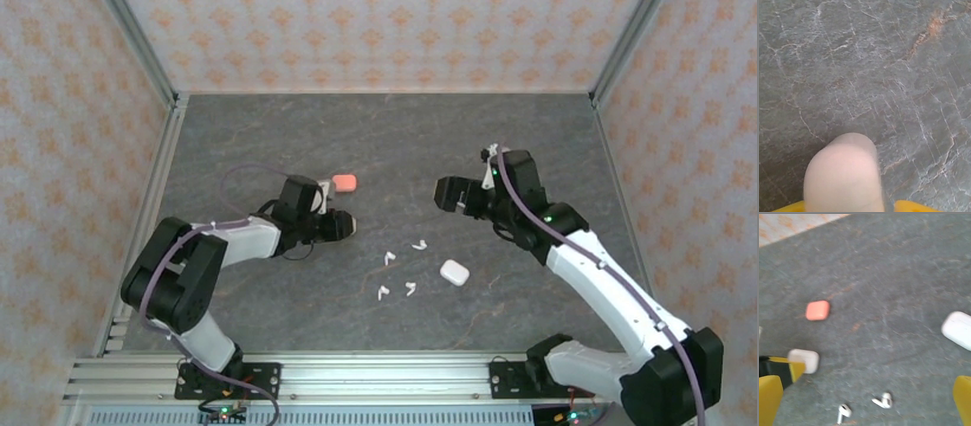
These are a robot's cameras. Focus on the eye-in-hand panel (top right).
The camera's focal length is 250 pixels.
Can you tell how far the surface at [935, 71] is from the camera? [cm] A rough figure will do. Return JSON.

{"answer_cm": 16}

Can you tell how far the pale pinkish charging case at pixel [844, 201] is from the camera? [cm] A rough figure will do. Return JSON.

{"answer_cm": 6}

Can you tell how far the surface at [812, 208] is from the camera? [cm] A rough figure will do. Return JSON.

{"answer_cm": 6}

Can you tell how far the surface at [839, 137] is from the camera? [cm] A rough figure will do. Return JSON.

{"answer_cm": 11}

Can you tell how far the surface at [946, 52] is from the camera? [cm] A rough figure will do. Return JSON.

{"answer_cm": 17}

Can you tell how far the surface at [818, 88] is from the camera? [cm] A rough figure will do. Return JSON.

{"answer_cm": 11}

